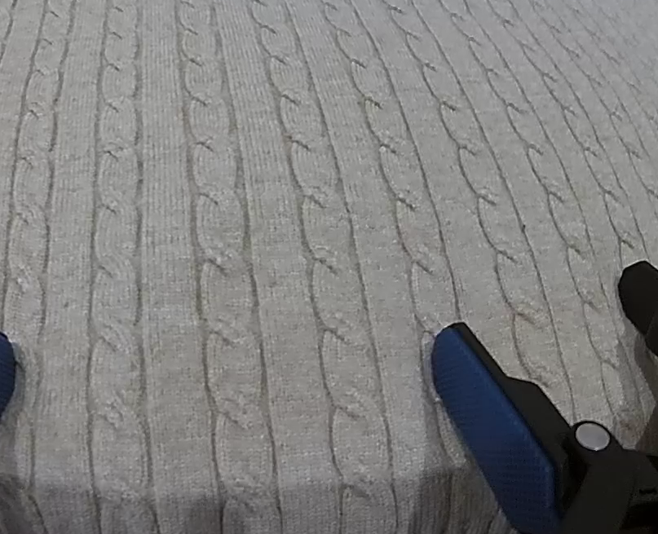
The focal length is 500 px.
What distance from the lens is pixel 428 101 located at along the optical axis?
156mm

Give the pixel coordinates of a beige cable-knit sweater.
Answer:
(229, 121)

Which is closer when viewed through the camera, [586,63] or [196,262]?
[196,262]

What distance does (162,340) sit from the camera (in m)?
0.109

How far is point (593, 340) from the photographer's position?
130mm

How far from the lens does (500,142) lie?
154 millimetres

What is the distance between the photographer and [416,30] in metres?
0.175

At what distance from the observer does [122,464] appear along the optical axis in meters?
0.095

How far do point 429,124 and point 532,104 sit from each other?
0.157ft

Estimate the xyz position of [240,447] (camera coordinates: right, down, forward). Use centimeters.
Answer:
(-1.7, 3.9, 10.2)

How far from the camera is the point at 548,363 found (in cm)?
12.4

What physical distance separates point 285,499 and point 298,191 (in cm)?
7.7

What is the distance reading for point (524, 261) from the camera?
0.136 metres

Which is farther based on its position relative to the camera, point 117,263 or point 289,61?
point 289,61

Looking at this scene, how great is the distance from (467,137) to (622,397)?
0.094 metres

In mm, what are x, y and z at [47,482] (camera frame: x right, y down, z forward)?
(-57, 49, 89)

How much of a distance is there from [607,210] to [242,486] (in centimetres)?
13.9

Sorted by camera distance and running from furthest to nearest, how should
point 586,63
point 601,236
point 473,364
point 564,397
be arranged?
1. point 586,63
2. point 601,236
3. point 564,397
4. point 473,364
